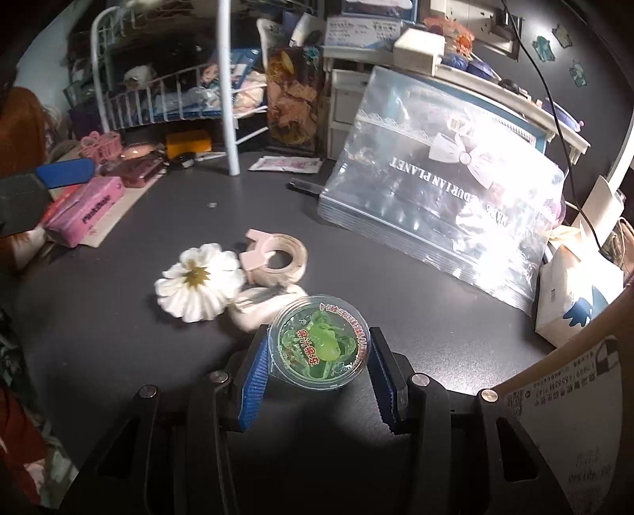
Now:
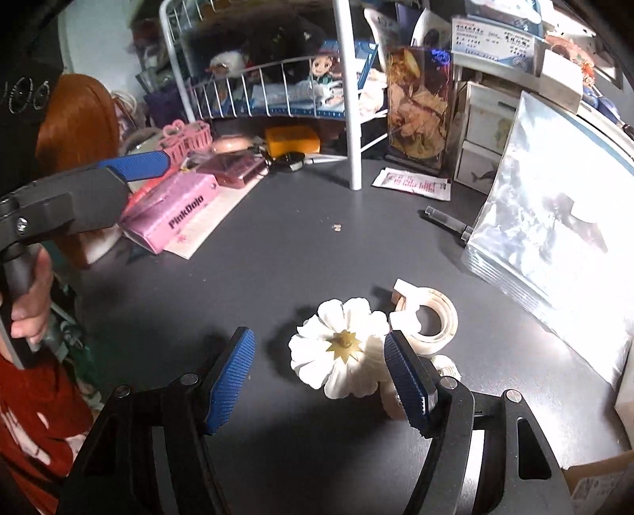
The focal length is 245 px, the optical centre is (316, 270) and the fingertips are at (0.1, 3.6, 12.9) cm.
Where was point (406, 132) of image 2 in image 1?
[283, 123]
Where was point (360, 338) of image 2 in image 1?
[209, 271]
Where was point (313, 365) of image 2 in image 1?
[173, 297]
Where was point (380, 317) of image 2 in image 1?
[230, 255]
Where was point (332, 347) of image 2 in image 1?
[187, 279]
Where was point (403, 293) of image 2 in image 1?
[253, 238]
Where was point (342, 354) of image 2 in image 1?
[194, 283]
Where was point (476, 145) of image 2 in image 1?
[343, 123]
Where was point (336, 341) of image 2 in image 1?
[189, 274]
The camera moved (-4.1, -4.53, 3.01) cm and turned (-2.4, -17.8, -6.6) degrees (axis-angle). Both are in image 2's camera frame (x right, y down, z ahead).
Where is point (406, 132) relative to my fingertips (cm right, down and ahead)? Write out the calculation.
Match in image 1: (283, 123)
Lens distortion: too large to triangulate
Depth by eye ≈ 24.5 cm
Right of the camera ≈ 10.8 cm
Down from the camera ≈ -16.5 cm
Offset = (right, down, depth) - fingertips = (10.8, -16.5, 24.5) - (0.1, 3.6, 12.9) = (10.7, -20.1, 11.6) cm
Between the fingers? no
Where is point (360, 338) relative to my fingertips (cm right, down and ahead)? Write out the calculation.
Match in image 1: (209, 271)
Lens distortion: small
Without the rotation = (209, 271) rotated by (2.4, 17.8, 6.6) degrees = (292, 254)
Parallax in y = 254 - 338 = -84 px
Pixels from centre = 254 - 270 = -16 px
Depth = (focal length · move down - pixels from centre · move ahead) / parallax = (245 · (-4.53) - (-16) · 3.01) / (-84) = (-1109.85 - (-48.16)) / (-84) = -1061.69 / (-84) = 12.6 cm
Right of the camera ≈ 2.4 cm
Down from the camera ≈ 3.7 cm
Offset = (right, down, depth) - fingertips = (2.4, 3.7, 12.6) - (0.1, 3.6, 12.9) = (2.3, 0.1, -0.3) cm
Between the fingers? maybe
